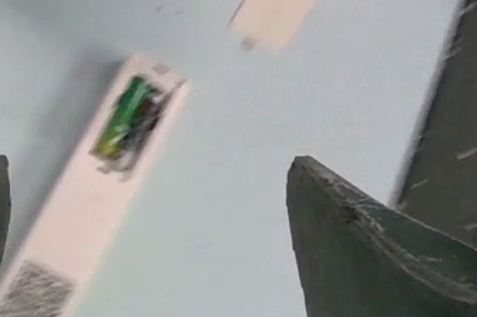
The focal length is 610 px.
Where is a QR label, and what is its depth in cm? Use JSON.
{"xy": [32, 309], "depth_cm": 27.8}
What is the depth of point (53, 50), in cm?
32.2
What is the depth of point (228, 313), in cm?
32.0
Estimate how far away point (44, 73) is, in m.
0.32
